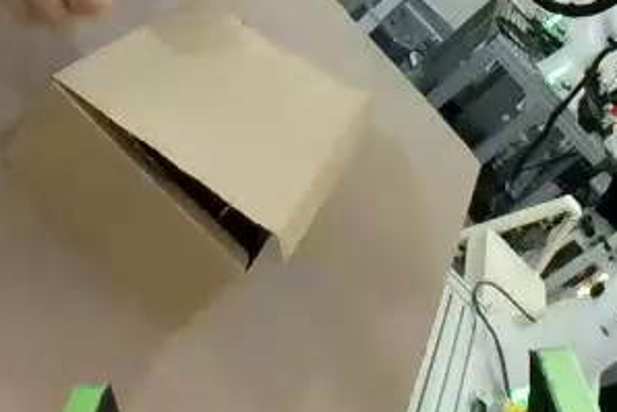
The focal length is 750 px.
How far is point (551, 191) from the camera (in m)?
2.744
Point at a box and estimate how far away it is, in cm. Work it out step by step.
Position in the image: (189, 145)
Endpoints: (57, 74), (304, 229)
Size in pixels = √((304 - 57)² + (229 - 74)²) = 292 px
Real size ≈ 19.8 cm
Depth = focal length × real size / size in pixels = 750 × 19.8 / 292 = 50.9 cm
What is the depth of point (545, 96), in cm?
247.4
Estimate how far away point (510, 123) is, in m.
2.620
